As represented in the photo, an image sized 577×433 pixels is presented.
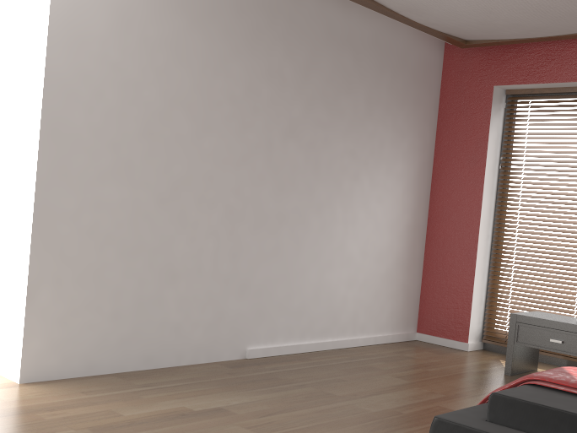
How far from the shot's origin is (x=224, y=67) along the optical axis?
4550 millimetres

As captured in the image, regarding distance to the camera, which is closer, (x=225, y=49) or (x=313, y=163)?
(x=225, y=49)

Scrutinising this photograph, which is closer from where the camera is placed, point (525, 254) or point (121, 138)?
point (121, 138)

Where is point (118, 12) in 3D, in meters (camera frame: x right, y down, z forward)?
(-0.89, -1.07, 4.03)

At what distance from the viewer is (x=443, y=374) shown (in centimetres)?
485

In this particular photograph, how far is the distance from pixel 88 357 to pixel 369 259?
237cm

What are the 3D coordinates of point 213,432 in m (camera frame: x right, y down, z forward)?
(-0.32, 0.93, 3.22)

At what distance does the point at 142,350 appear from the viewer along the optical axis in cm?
428

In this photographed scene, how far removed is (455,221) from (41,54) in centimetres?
347

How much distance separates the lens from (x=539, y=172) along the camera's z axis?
18.8 ft

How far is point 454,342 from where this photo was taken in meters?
5.89

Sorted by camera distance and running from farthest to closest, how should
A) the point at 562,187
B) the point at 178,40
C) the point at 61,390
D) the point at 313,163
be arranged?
1. the point at 562,187
2. the point at 313,163
3. the point at 178,40
4. the point at 61,390

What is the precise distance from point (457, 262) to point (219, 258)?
7.28 ft

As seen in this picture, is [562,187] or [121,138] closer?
[121,138]

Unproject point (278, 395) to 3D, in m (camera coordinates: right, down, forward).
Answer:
(-0.05, 0.95, 3.95)

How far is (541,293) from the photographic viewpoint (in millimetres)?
5606

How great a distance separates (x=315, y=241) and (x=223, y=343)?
1.01 m

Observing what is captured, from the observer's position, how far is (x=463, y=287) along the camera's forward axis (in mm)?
5888

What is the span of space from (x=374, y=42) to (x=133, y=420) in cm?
337

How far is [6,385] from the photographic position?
374cm

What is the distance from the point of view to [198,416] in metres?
3.45

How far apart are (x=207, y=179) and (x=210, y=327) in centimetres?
90

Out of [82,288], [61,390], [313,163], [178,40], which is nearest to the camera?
[61,390]
